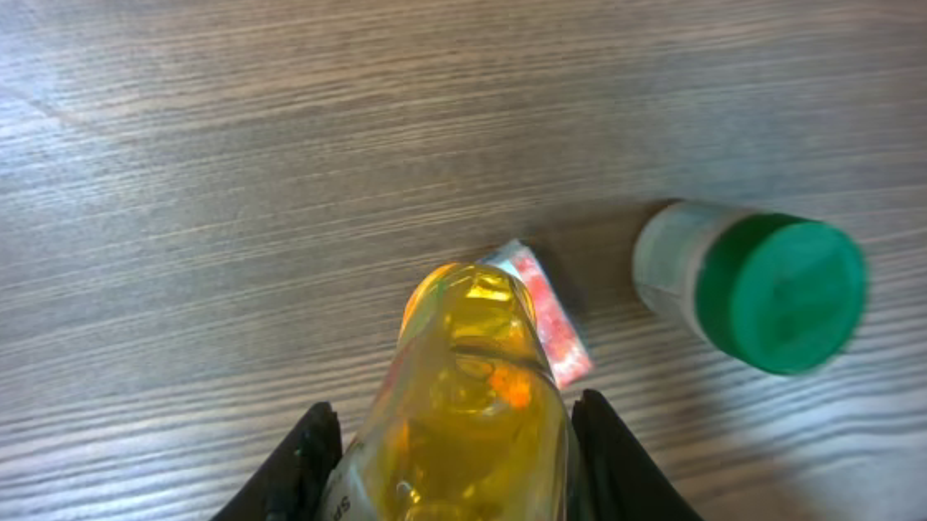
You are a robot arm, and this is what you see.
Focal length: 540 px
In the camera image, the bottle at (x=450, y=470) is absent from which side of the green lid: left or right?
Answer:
Right.
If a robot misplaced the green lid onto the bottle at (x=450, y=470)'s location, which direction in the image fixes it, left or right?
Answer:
Right.
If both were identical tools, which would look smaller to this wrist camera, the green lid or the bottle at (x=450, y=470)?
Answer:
The green lid.
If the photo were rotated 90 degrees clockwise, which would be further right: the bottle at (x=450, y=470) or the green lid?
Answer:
The green lid.
